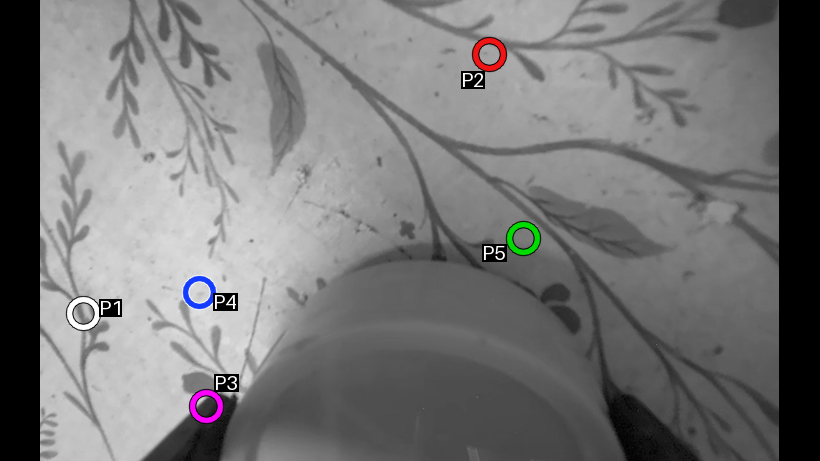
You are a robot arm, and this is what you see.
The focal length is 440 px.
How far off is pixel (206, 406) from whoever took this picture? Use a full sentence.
Seen from the camera, pixel (206, 406) lies at a depth of 0.093 m.
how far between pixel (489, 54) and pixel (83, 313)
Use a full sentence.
The Euclidean distance from pixel (489, 54) to pixel (83, 313) measures 0.126 m.
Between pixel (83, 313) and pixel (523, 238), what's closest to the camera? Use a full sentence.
Of pixel (83, 313) and pixel (523, 238), the shallower in depth is pixel (523, 238).
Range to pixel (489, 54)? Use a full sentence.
The camera sees pixel (489, 54) at a depth of 0.083 m.
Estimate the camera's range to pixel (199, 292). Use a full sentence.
The camera sees pixel (199, 292) at a depth of 0.116 m.
